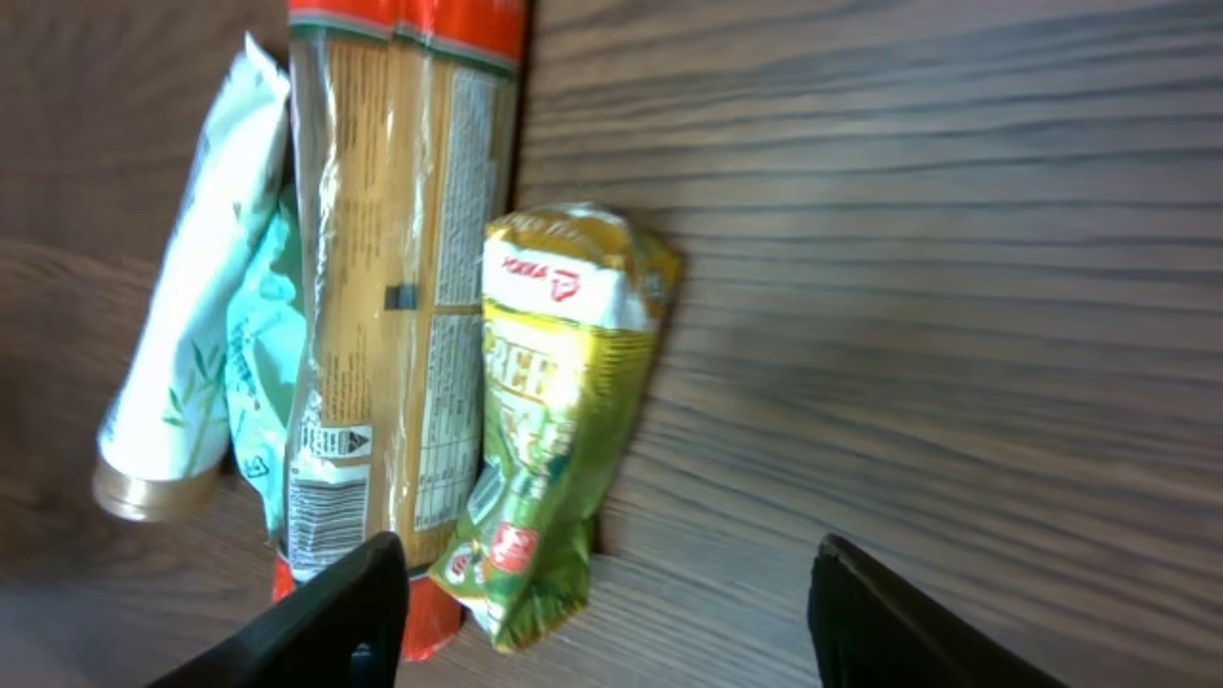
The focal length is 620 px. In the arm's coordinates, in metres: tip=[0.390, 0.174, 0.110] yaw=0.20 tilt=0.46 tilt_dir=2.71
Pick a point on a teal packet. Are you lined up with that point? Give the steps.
Teal packet: pixel (264, 322)
Spot straight below the gripper: (742, 395)
Offset right in the picture ≈ -0.168 m
Offset up in the picture ≈ 0.020 m
Picture right, in the arm's axes = (cos(yaw), sin(yaw)) = (cos(0.20), sin(0.20)) = (0.980, 0.199)
Picture up, in the arm's axes = (-sin(yaw), cos(yaw)) = (-0.199, 0.980)
Move = offset right × picture right + offset up × picture up = -0.168 × (0.980, 0.199) + 0.020 × (-0.199, 0.980) = (-0.169, -0.014) m
Target = tip + move = (0.390, 0.174) + (-0.169, -0.014) = (0.221, 0.160) m
Length of the move = √((-0.169)² + (-0.014)²) = 0.170 m
Lined up (within 0.02 m)? 0.170 ≥ 0.02, so no
